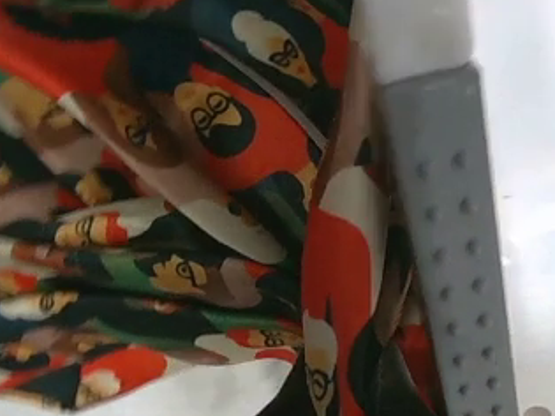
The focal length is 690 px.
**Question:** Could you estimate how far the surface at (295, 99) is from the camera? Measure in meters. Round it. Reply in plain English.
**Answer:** From where the picture was taken, the surface at (295, 99) is about 0.15 meters away.

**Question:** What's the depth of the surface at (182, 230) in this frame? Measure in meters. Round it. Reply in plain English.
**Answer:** Relative to the camera, the surface at (182, 230) sits at a depth of 0.16 meters.

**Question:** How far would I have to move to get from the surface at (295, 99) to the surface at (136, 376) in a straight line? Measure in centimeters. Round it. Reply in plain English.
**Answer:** distance from the surface at (295, 99) to the surface at (136, 376) is roughly 9 centimeters

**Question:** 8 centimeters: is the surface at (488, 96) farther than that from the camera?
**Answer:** Yep

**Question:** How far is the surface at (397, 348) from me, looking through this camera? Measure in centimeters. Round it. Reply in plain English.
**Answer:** From the lens, the surface at (397, 348) is about 12 centimeters away.

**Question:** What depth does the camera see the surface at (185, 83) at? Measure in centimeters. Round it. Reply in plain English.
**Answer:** From where the picture was taken, the surface at (185, 83) is about 15 centimeters away.

